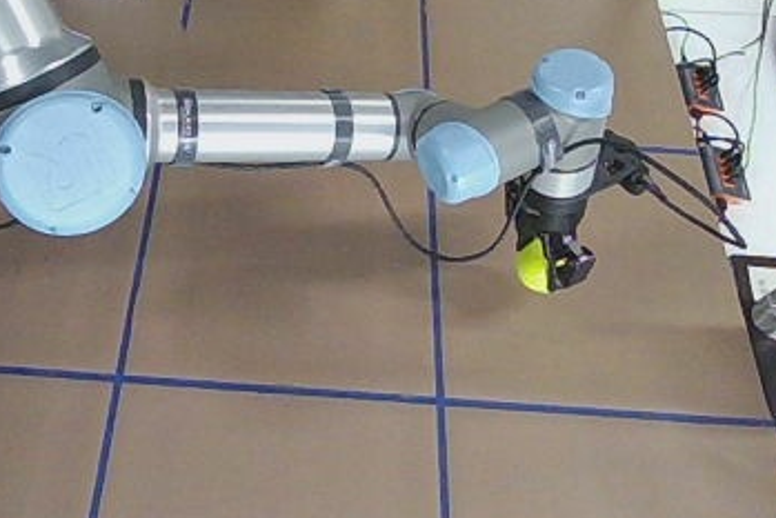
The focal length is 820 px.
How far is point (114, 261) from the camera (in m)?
1.118
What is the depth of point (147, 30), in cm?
136.0
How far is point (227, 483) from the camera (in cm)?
95.4
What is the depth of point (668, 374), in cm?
103.0
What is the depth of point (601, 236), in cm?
114.3
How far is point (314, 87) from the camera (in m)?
1.294
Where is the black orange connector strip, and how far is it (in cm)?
(723, 163), 128.7 cm
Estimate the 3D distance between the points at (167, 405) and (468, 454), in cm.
36.5
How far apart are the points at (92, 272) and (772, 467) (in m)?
0.869
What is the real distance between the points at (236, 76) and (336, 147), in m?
0.477
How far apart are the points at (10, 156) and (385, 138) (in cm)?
40.8
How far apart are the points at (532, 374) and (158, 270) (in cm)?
50.0
